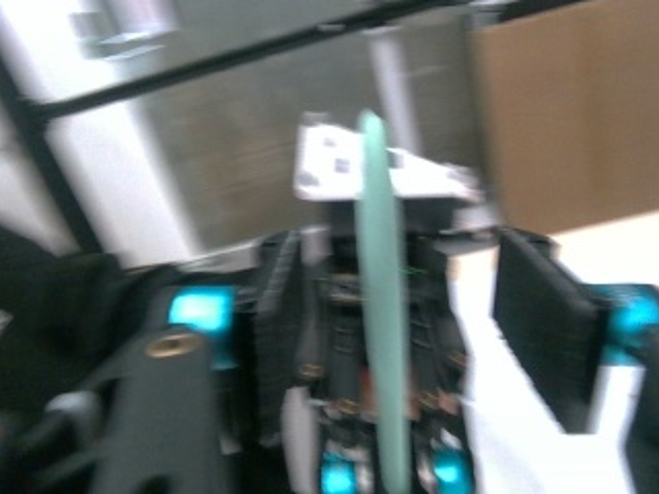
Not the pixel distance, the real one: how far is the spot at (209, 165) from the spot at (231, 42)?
73.9 cm
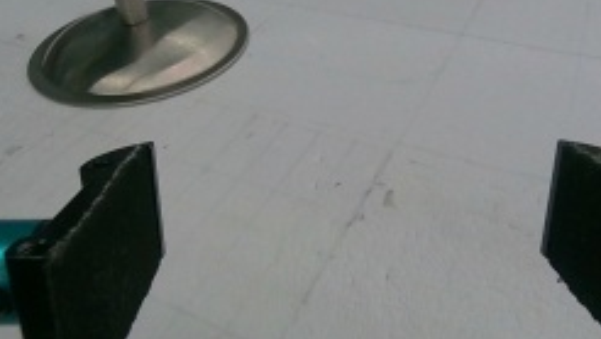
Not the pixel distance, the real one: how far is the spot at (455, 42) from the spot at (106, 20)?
24.1 cm
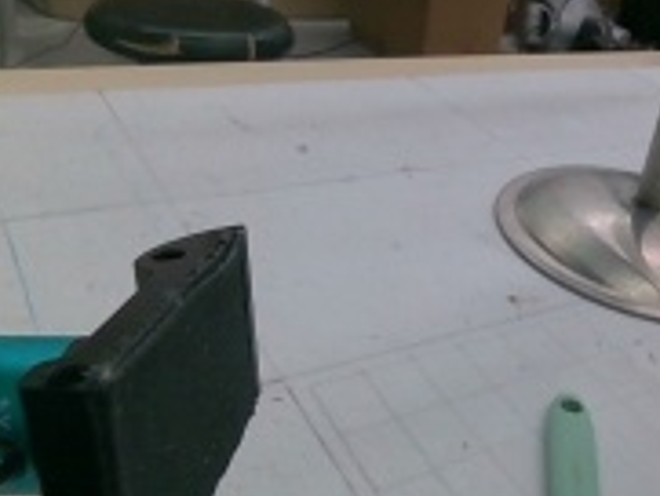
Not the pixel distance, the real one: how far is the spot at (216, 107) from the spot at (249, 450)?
26.4 cm
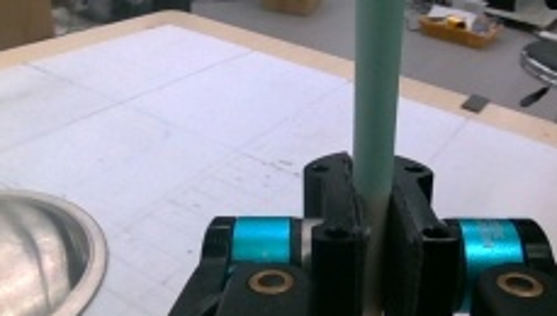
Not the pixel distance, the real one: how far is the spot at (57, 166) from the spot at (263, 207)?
14.8 cm
